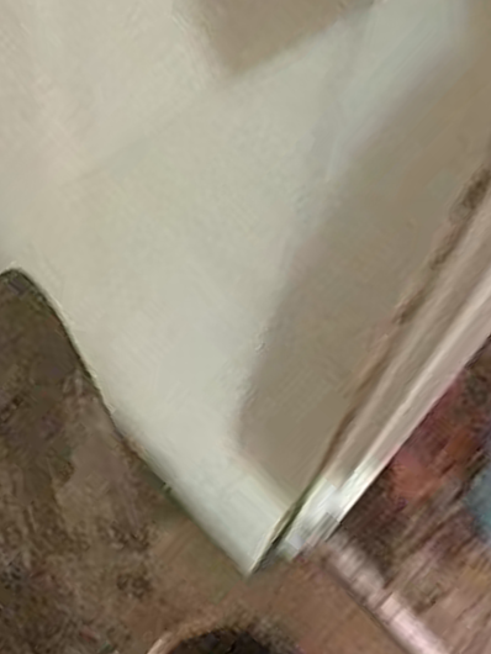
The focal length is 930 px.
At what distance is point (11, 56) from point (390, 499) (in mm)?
828

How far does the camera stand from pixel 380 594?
1.39 metres

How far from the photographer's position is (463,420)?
1479 millimetres

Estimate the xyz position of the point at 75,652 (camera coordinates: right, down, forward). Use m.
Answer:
(-0.059, 0.112, 0.308)

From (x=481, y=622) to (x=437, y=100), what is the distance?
1043mm

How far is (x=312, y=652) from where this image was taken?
137.3 cm

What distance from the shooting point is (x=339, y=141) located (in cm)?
57.1

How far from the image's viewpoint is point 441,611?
137.5 cm

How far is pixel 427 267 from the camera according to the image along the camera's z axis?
2.110ft

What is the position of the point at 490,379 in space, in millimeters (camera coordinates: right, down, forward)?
(383, 86, 1477)

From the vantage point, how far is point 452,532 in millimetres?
1424

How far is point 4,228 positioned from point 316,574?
691 mm

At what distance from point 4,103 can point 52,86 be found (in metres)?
0.07

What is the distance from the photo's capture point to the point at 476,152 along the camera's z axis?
549mm

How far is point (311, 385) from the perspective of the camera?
3.660ft

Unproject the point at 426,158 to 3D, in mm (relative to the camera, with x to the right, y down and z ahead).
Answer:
(104, -94, 568)
